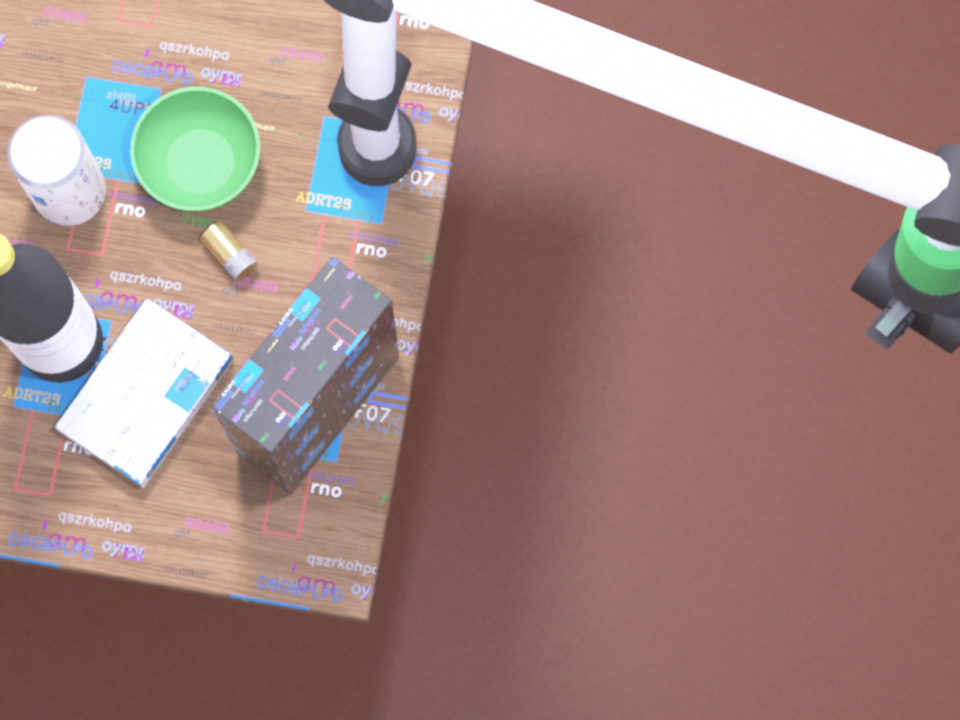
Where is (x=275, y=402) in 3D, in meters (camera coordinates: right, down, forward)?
(-0.161, 0.033, 1.749)

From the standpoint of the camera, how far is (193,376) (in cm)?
194.4

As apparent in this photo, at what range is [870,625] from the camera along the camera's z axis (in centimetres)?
260.7

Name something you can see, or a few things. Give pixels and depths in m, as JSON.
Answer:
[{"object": "can", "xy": [56, 170], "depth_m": 1.881}]

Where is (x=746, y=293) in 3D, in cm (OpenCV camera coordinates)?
(32.3, -8.1, 269.4)

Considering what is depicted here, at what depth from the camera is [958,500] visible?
2.640 metres

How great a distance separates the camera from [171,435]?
193.3 centimetres

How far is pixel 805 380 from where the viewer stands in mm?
2671

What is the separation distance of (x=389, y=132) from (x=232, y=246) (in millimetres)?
178

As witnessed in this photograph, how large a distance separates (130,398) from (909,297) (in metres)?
0.674

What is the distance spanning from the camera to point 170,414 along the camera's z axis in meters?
1.937

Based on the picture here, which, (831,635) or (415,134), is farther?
(831,635)

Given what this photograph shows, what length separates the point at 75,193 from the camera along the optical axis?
1.917 m

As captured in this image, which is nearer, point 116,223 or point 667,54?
point 667,54

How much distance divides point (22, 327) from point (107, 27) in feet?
1.258

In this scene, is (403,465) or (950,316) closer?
(950,316)

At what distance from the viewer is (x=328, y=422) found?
6.145 feet

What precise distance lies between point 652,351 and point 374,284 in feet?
2.479
